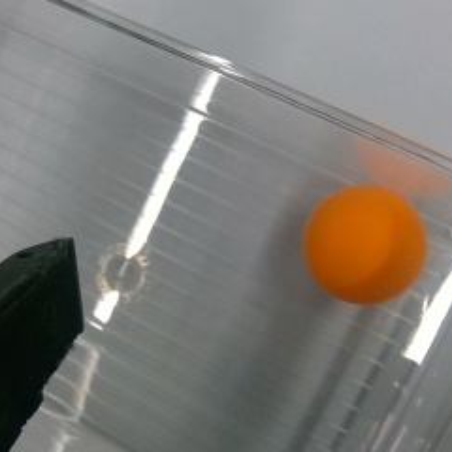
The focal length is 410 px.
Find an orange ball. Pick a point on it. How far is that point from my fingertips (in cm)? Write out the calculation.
Where the fingertips would meet: at (279, 253), depth ≈ 11.4 cm
Orange ball: at (364, 243), depth ≈ 12.4 cm
Ahead = object depth - fingertip depth = 12.4 - 11.4 = 1.0 cm
Right of the fingertips ≈ 2.7 cm
Down from the fingertips ≈ -0.2 cm
Distance = sqrt(ahead^2 + right^2 + down^2) = sqrt(1.0^2 + 2.7^2 + (-0.2)^2) = 2.9 cm
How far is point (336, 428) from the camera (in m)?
0.171
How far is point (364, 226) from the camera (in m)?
0.124
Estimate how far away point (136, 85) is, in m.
0.179
